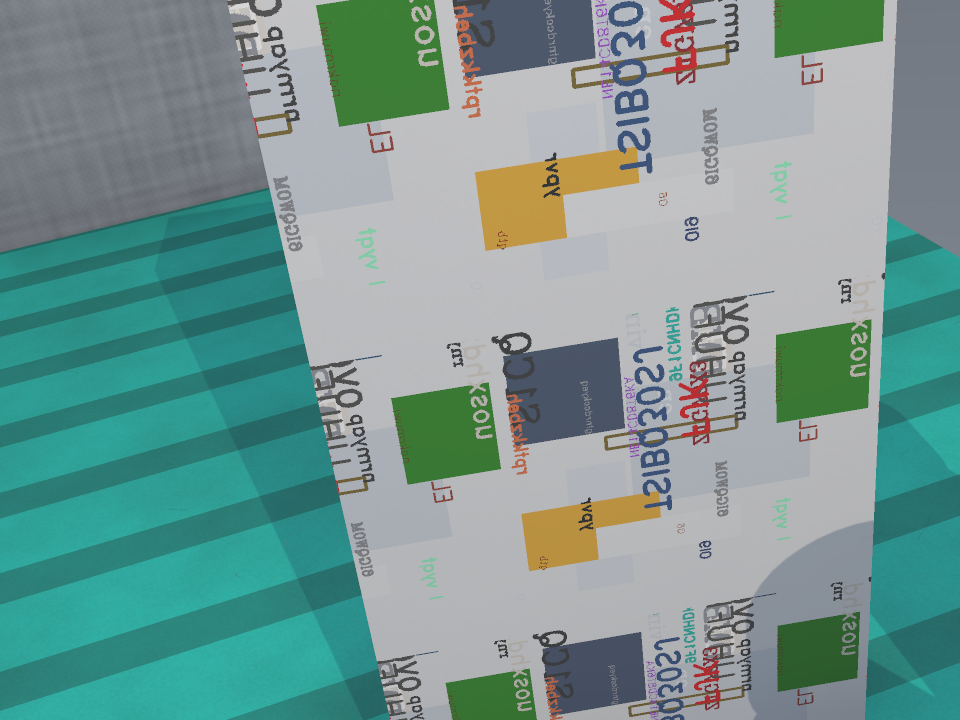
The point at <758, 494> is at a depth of 9in.
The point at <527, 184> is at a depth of 7in.
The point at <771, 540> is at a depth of 9in.
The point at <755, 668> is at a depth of 9in.
